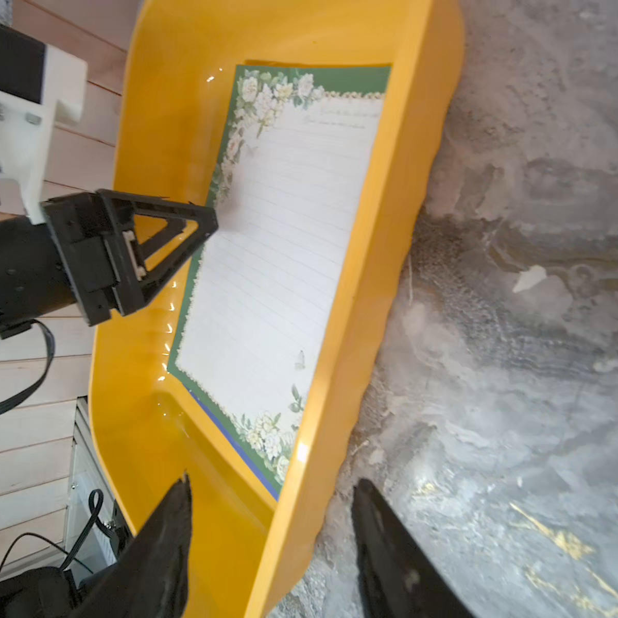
In the end effector's own frame, reaching the small white scrap located at <535, 273> takes a move of 105 mm to the right, 36 mm up and 68 mm forward.
